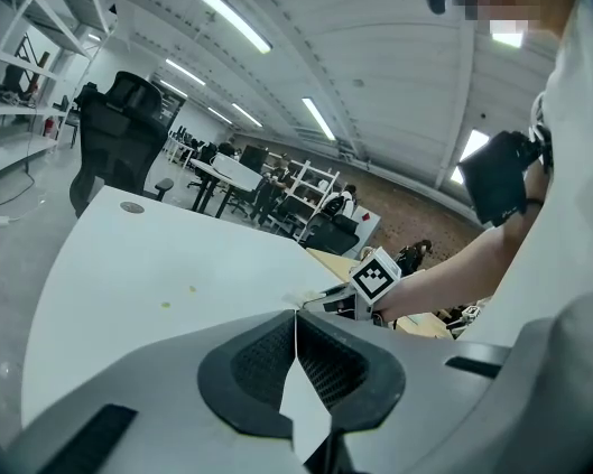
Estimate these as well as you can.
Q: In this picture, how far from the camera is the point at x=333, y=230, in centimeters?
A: 197.0 cm.
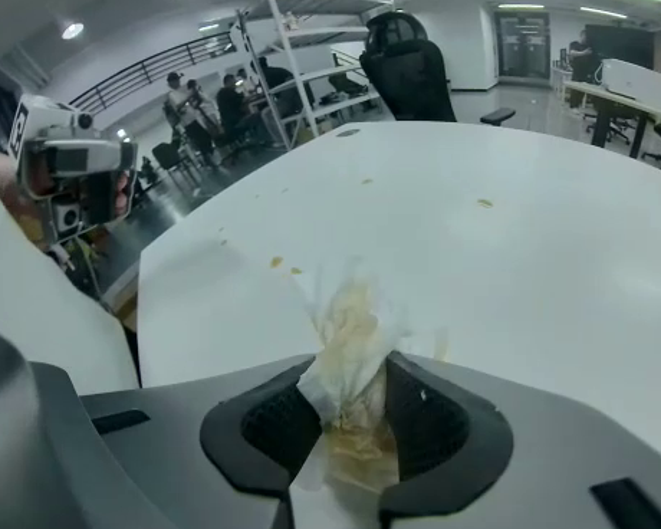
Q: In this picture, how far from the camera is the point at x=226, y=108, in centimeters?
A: 266.7 cm.
